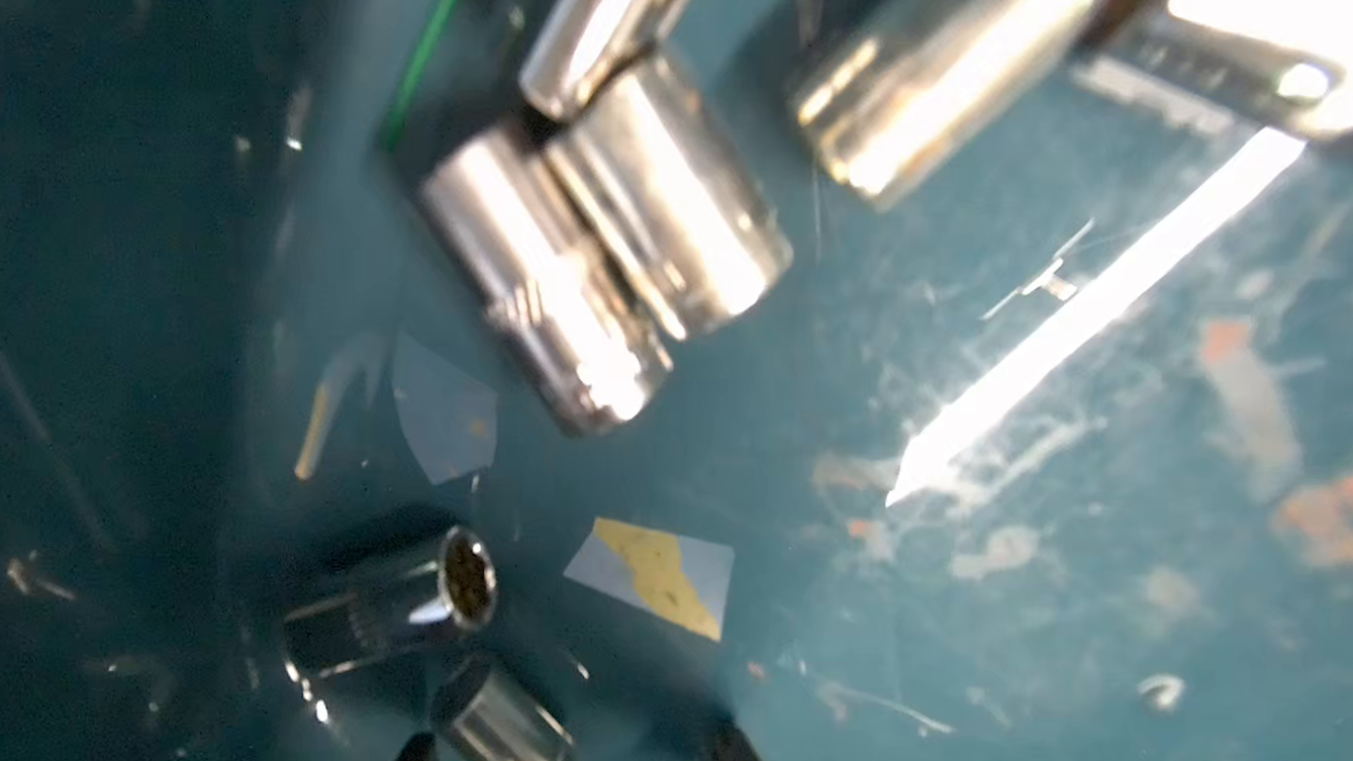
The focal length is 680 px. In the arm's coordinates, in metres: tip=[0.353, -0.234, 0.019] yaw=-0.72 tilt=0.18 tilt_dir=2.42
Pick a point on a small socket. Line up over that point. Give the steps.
Small socket: at (503, 733)
Where the gripper would land: (580, 713)
Gap right in the picture ≈ -0.008 m
Gap up in the picture ≈ 0.003 m
Picture right, in the arm's axes = (cos(yaw), sin(yaw)) = (cos(-0.72), sin(-0.72)) = (0.752, -0.659)
Picture up, in the arm's axes = (-sin(yaw), cos(yaw)) = (0.659, 0.752)
Move = gap right · picture right + gap up · picture up = -0.008 · (0.752, -0.659) + 0.003 · (0.659, 0.752) = (-0.004, 0.008) m
New position = tip + move = (0.353, -0.234) + (-0.004, 0.008) = (0.349, -0.226) m
Length of the move = √((-0.004)² + 0.008²) = 0.009 m
Lined up before moving (within 0.02 m)? 0.009 < 0.02, so yes
